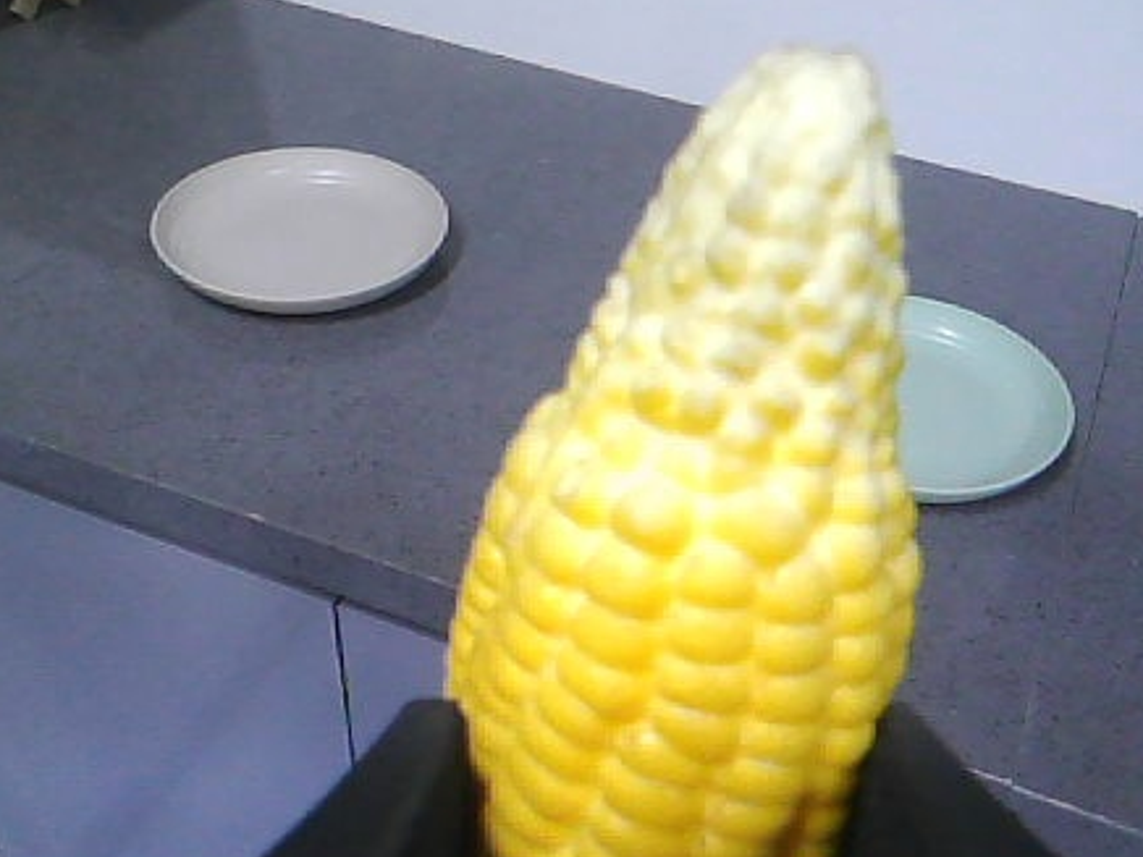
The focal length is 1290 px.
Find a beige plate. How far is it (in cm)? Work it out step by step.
Pixel: (300, 229)
Opposite edges: (150, 231), (446, 231)
Span in pixels = 446 − 150 = 296 px
Physical span ≈ 19.7 cm
Distance from the camera = focal length × physical span ÷ span in pixels = 1290 × 19.7 ÷ 296 = 85.9 cm
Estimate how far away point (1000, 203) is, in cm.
102.7
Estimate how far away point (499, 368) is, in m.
0.827
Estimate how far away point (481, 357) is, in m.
0.833
